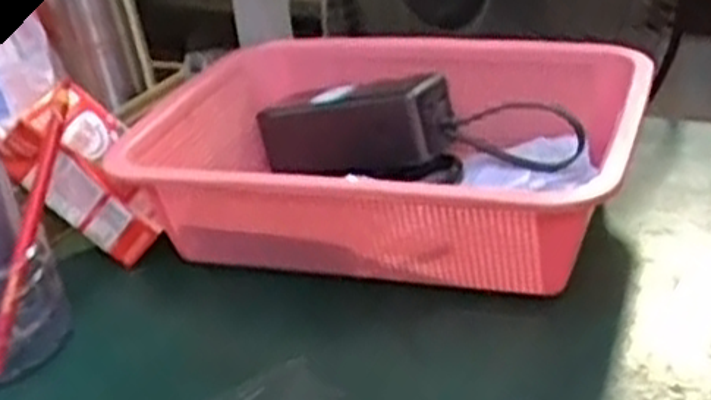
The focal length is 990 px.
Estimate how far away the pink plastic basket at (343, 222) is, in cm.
62.9
